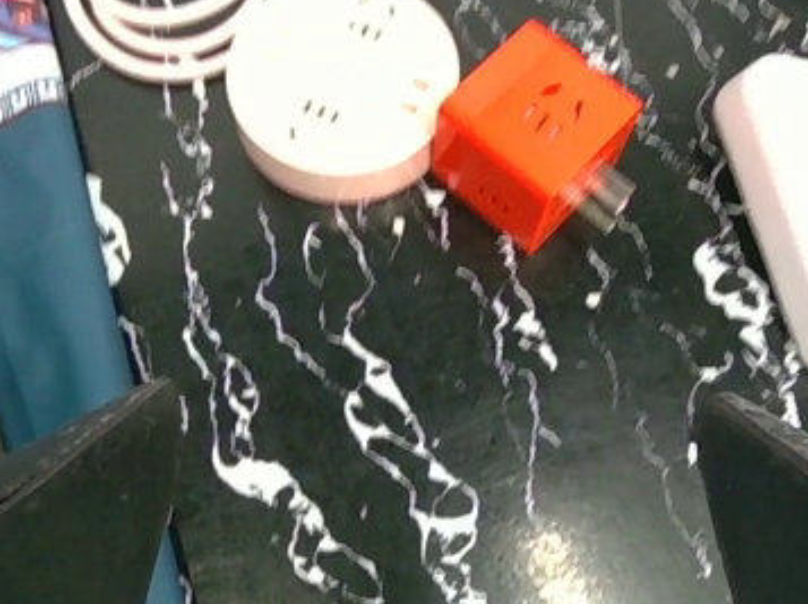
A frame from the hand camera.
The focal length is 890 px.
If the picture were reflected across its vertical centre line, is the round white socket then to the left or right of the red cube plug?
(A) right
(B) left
(A)
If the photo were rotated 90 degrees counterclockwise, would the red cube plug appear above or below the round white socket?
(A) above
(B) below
(A)
